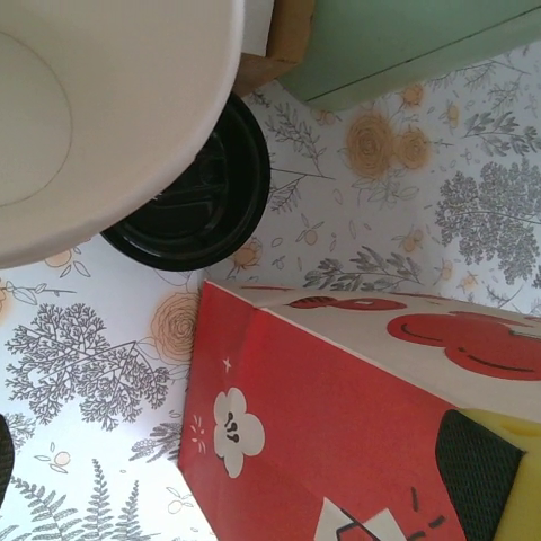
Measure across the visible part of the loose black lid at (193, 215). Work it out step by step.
True size ≈ 8.4 cm
Edges: (147, 265), (264, 140)
Size in the image = √((264 − 147)² + (265 − 140)²) = 171 px
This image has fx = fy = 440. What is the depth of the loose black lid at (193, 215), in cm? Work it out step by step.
Depth = focal length × true size / size in the image = 440 × 8.4 / 171 = 21.6 cm
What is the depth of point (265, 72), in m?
0.20
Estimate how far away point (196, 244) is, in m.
0.21
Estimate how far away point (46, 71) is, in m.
0.15
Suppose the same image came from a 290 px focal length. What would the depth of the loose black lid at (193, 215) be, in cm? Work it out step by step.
Depth = focal length × true size / size in the image = 290 × 8.4 / 171 = 14.2 cm
